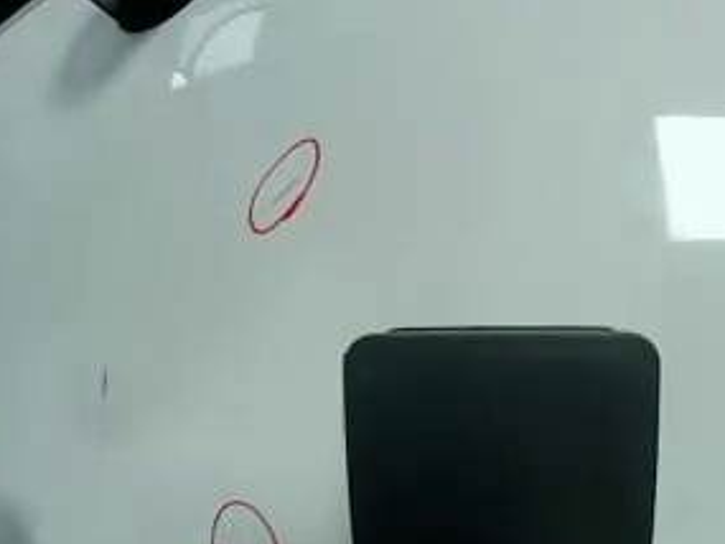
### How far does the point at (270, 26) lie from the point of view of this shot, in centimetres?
25.8 cm.

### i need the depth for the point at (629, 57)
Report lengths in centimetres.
19.3 cm.

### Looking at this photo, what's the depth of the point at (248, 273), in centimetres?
22.6 cm.

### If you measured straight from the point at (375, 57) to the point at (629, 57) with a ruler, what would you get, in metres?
0.108 m.

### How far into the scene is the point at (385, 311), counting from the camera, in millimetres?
201 mm.

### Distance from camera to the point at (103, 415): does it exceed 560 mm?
No.

